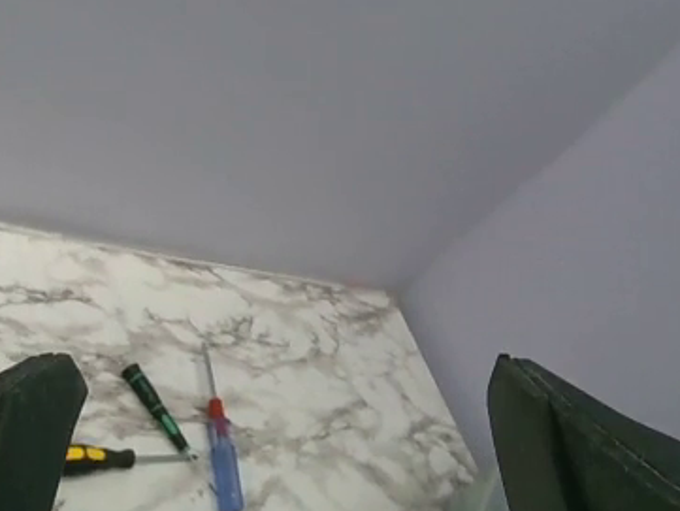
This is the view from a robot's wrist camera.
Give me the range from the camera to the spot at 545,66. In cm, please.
86.4 cm

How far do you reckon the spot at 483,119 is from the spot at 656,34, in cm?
22.8 cm

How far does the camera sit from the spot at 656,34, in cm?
89.7 cm

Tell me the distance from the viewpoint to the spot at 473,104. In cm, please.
87.2 cm

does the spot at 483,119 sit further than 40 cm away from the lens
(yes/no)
Yes

